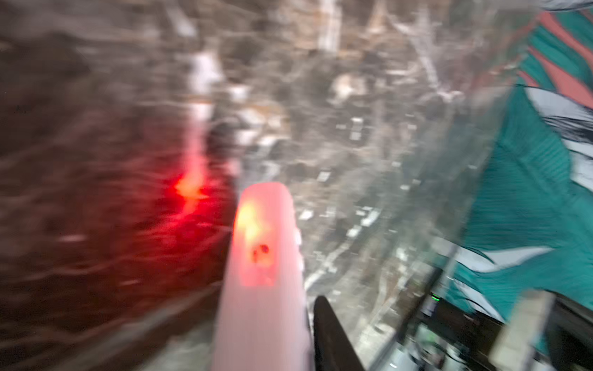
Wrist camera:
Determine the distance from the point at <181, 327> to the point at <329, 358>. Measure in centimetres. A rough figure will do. roughly 5 centimetres
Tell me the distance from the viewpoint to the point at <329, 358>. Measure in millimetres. I'd say 69 millimetres.
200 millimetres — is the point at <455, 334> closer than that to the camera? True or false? False.
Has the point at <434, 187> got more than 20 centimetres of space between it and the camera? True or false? True.
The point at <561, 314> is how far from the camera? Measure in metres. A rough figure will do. The camera is 0.18 metres from the point at <561, 314>.
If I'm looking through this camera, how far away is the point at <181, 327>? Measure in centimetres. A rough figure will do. It's roughly 9 centimetres from the lens.
